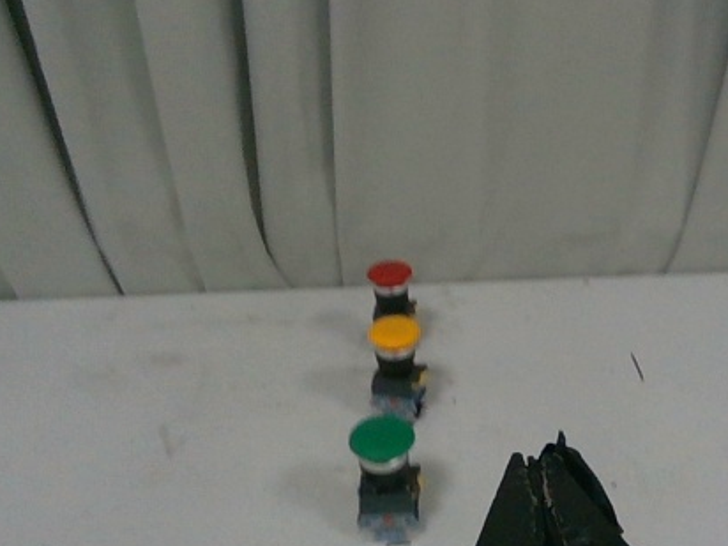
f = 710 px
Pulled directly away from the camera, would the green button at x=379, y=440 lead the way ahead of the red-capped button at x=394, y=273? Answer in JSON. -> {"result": "no"}
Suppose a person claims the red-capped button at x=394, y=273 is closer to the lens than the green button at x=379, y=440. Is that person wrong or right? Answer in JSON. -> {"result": "wrong"}
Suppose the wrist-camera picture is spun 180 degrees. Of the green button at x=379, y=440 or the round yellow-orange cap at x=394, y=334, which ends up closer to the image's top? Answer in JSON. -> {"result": "the green button"}
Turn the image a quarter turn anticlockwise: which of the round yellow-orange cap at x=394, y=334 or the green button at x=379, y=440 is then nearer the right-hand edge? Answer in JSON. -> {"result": "the green button"}
